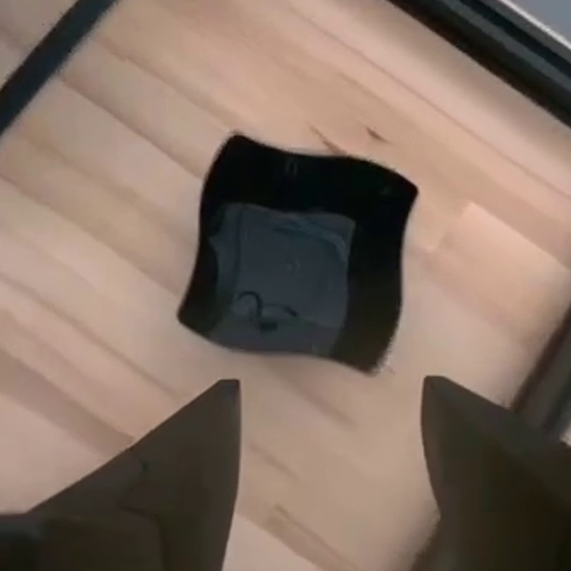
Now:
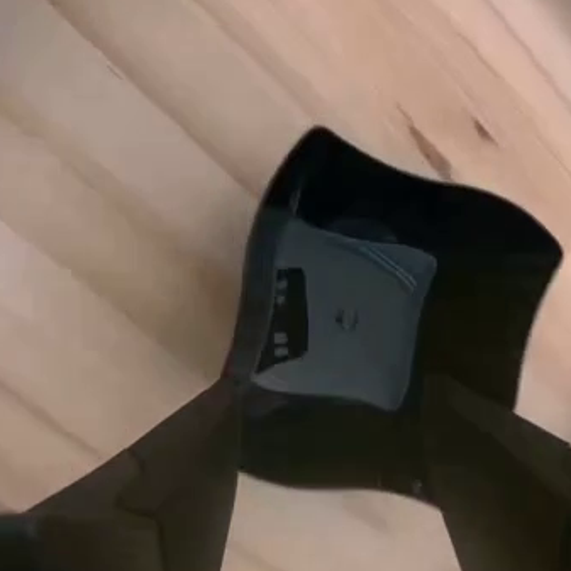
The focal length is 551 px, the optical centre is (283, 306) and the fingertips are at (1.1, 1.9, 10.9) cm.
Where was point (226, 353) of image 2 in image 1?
[190, 278]
